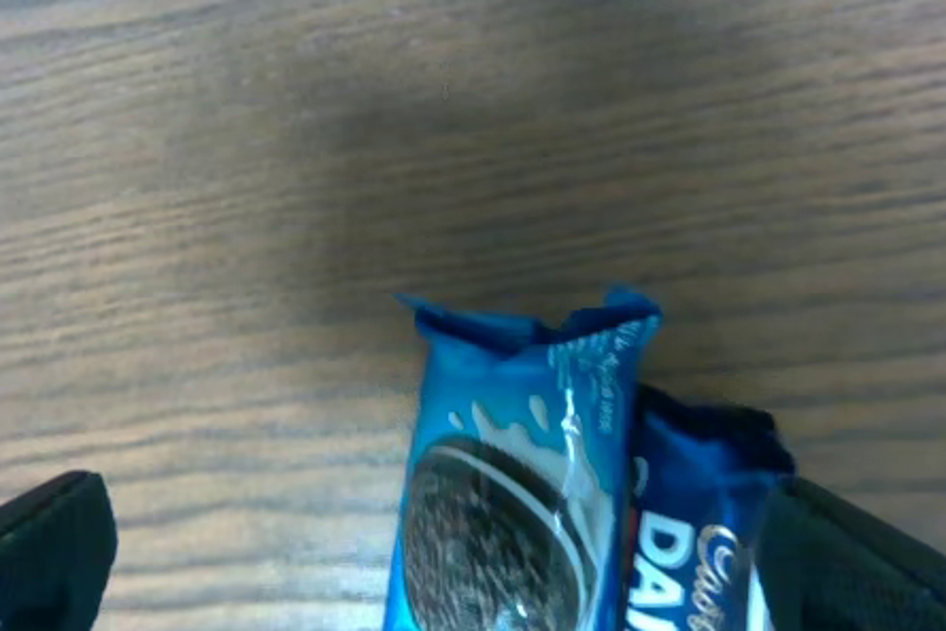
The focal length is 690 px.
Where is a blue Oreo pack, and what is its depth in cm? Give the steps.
Position in the image: (507, 574)
Edges: (408, 462), (625, 480)
Span in pixels = sqrt((625 - 408)^2 + (480 - 462)^2) = 218 px
Real span ≈ 4.2 cm
Depth = focal length * real span / span in pixels = 690 * 4.2 / 218 = 13.3 cm
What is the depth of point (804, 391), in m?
0.16
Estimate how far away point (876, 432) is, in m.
0.15
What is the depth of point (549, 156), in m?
0.17
